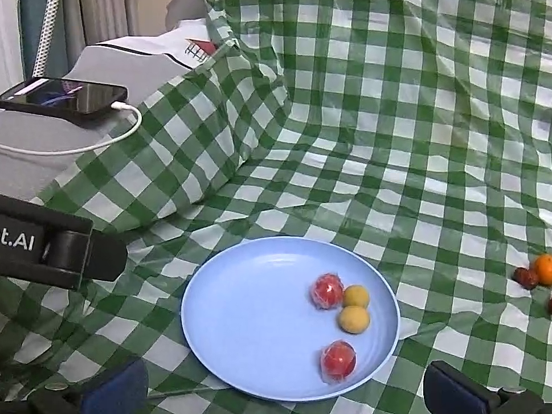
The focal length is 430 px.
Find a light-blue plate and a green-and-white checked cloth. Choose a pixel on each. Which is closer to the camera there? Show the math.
Light-blue plate: at (253, 326), depth ~ 39.0 cm
Green-and-white checked cloth: at (446, 94), depth ~ 60.5 cm
Comparison: 39.0 < 60.5
Closer to the camera: light-blue plate
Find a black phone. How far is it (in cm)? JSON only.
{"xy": [69, 99], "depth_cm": 40.0}
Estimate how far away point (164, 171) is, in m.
0.458
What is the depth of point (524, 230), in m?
0.510
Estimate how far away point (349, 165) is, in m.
0.621
